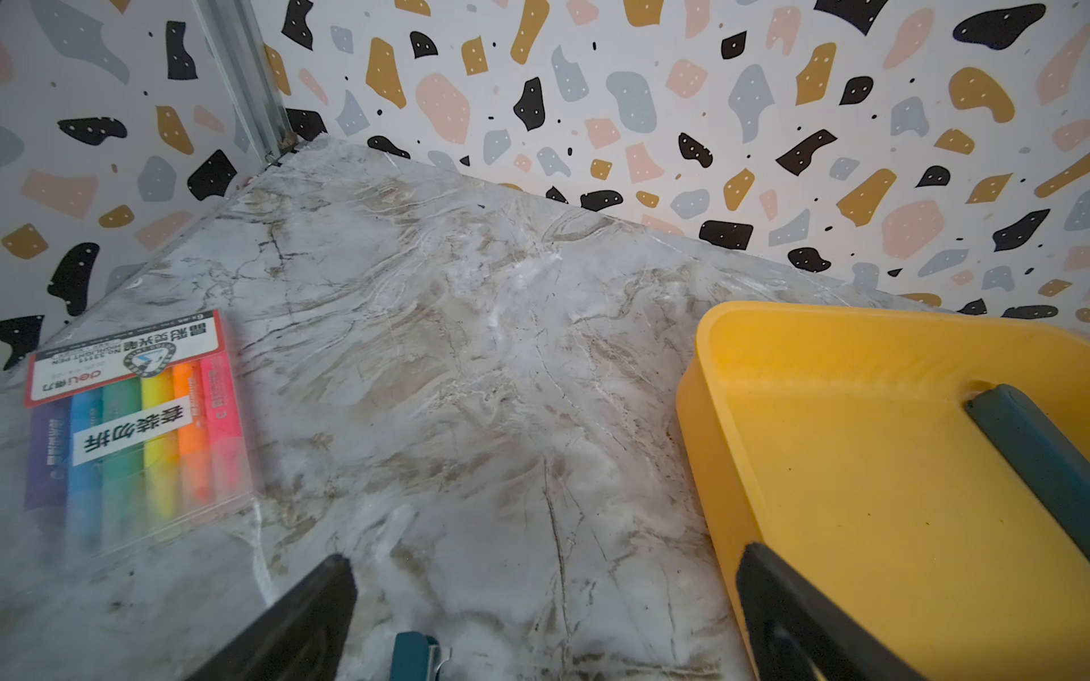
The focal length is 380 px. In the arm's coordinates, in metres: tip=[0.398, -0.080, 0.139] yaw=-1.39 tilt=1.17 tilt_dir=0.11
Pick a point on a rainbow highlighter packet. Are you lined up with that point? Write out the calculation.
Rainbow highlighter packet: pixel (138, 457)
Going straight down, the gripper lands at: (497, 634)
Error right in the picture ≈ -0.192 m
Error up in the picture ≈ 0.068 m
Picture right, in the arm's axes = (cos(yaw), sin(yaw)) = (cos(-1.39), sin(-1.39)) = (0.180, -0.984)
Picture up, in the arm's axes = (-sin(yaw), cos(yaw)) = (0.984, 0.180)
Move = error right × picture right + error up × picture up = -0.192 × (0.180, -0.984) + 0.068 × (0.984, 0.180) = (0.032, 0.201) m
New position = tip + move = (0.398, -0.080) + (0.032, 0.201) = (0.430, 0.121) m
Length of the move = √(0.032² + 0.201²) = 0.204 m
Lined up (within 0.02 m)? 0.204 ≥ 0.02, so no
